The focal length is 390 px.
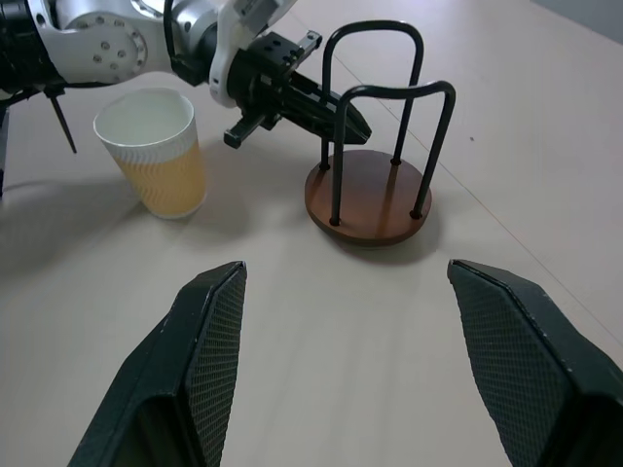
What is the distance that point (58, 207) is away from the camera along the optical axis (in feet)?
1.082

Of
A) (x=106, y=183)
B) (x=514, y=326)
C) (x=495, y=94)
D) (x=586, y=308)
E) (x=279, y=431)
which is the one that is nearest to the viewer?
(x=514, y=326)

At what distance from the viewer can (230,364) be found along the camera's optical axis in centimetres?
8.4

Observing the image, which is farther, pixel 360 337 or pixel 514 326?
pixel 360 337

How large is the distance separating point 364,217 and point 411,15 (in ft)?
1.456

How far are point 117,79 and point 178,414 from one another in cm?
31.3

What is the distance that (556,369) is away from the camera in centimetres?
6.1

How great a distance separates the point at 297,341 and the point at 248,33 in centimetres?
21.6

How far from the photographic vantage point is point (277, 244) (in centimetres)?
31.3

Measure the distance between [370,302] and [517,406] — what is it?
0.696 feet

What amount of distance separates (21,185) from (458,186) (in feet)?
1.304

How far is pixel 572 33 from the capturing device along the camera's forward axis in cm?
56.6

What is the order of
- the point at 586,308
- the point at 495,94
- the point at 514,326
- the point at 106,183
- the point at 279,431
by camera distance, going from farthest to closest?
1. the point at 495,94
2. the point at 106,183
3. the point at 586,308
4. the point at 279,431
5. the point at 514,326

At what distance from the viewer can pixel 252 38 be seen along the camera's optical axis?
274 millimetres

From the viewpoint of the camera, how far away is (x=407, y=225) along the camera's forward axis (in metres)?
0.312

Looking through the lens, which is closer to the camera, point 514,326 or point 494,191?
point 514,326

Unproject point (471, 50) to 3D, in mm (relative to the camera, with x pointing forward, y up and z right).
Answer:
(526, 253, 229)

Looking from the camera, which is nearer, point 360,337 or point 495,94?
point 360,337

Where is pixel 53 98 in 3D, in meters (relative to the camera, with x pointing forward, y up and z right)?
(0.316, 0.112, -0.210)

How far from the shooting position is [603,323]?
0.901 ft

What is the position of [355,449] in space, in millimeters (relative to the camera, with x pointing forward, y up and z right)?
(223, -127, 29)

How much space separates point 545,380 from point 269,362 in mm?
208

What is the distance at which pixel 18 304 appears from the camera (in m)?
0.273
